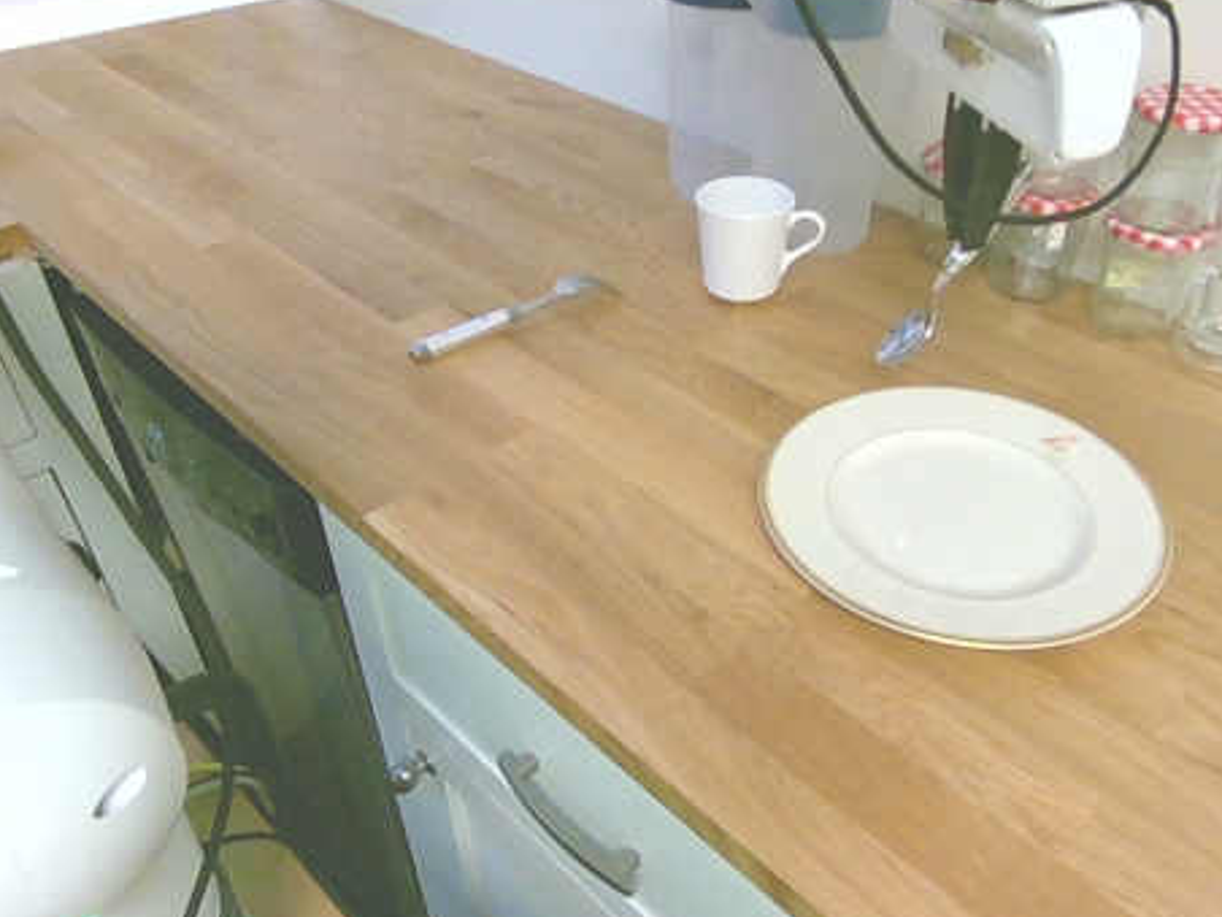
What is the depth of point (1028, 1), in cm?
53.2
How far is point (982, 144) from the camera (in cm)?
63.3
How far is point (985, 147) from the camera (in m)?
0.631
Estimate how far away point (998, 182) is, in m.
0.652
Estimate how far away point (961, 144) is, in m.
0.655
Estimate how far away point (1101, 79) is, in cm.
53.3
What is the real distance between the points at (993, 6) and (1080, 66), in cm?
7.7
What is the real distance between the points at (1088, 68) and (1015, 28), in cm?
5.9
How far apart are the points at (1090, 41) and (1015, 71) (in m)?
0.055
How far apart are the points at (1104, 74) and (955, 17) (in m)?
0.117
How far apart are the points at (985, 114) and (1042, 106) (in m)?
0.068
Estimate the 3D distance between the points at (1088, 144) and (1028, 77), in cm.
4.9
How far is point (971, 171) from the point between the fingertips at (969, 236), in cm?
5.4
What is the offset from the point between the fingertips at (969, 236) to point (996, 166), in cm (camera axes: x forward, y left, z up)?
-5.5, -0.2, 3.0
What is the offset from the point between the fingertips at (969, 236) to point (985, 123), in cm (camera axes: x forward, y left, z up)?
-7.2, 1.0, 5.0
